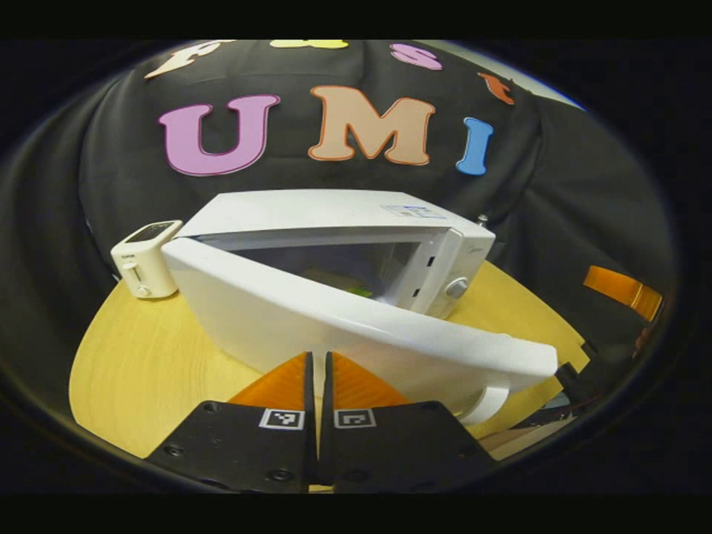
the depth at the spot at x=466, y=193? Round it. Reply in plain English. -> Looks like 67 cm.
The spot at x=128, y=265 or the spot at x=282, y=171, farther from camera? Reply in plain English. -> I think the spot at x=282, y=171.
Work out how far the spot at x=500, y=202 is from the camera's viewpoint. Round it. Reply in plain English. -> Somewhere near 67 cm.
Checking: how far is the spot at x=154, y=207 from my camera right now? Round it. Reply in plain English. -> I'd estimate 46 cm.
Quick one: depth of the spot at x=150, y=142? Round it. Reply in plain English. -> 36 cm.
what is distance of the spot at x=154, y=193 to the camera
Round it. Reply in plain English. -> Maybe 44 cm.
